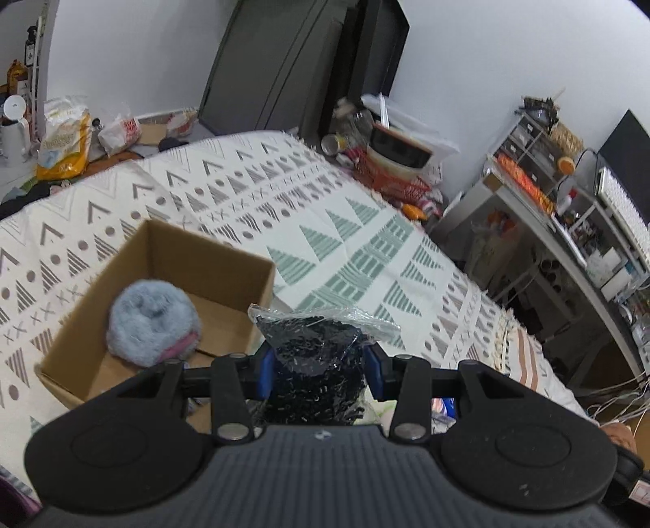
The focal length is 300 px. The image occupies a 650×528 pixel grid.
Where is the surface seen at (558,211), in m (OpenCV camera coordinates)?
(0.759, -0.192, 0.740)

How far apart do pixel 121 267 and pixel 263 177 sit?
36.1 cm

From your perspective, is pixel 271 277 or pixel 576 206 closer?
pixel 271 277

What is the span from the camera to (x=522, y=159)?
724mm

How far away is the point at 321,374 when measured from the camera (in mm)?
126

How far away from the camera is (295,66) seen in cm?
111.0

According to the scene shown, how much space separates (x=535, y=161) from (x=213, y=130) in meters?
1.531

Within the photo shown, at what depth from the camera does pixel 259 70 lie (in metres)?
1.203

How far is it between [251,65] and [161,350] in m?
1.462

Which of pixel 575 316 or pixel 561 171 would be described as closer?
pixel 561 171

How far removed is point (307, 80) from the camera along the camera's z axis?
44.05 inches

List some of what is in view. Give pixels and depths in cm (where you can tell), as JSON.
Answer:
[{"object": "dark cabinet", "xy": [292, 69], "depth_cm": 112.3}, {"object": "cluttered desk", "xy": [568, 211], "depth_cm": 72.2}, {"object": "open cardboard box", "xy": [211, 261], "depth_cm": 30.6}, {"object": "floor", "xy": [15, 174]}]

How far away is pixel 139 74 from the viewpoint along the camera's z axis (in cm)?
97.7

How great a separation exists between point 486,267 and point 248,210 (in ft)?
2.592

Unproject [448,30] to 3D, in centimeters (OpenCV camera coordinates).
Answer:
(44.5, -84.8, 74.0)

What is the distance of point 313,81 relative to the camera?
707 millimetres

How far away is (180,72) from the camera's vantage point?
1.162m
